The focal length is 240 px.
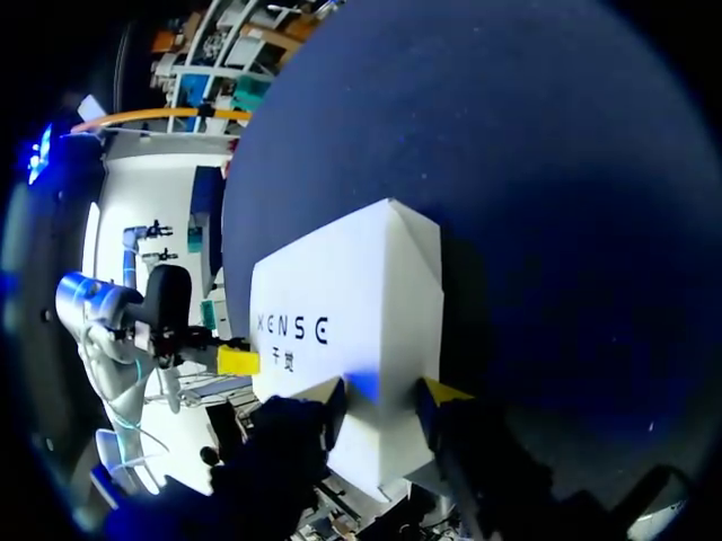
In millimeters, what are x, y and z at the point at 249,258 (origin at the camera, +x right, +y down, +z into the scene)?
(-241, -57, 399)

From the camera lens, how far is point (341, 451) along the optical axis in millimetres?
108

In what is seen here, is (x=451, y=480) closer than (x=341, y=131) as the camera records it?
Yes

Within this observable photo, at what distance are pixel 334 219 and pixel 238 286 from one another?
1.367 ft

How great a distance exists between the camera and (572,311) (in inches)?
3.15

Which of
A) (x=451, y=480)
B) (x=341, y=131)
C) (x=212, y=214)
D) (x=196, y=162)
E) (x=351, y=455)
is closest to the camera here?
(x=451, y=480)

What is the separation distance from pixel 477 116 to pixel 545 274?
0.094 m

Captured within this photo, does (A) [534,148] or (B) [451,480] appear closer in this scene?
(B) [451,480]

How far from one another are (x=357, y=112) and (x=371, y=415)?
8.84 inches

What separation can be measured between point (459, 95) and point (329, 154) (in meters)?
0.134

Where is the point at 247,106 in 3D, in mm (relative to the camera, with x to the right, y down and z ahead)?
(-1344, -1894, 1618)

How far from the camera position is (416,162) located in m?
0.132

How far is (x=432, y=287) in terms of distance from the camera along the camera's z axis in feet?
0.357

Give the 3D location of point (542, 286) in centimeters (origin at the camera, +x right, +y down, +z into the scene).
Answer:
(7.7, -0.1, 9.1)

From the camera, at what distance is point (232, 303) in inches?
22.32

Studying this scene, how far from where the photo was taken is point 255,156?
382 millimetres

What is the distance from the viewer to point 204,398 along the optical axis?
128.3 centimetres

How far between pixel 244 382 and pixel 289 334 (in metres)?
1.879

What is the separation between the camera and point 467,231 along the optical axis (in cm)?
11.6

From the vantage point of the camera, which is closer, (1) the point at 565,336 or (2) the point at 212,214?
(1) the point at 565,336

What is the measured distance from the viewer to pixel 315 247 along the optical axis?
0.431 ft

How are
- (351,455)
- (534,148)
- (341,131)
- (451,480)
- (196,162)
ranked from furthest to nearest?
(196,162) → (341,131) → (351,455) → (534,148) → (451,480)

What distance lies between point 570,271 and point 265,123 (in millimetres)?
523
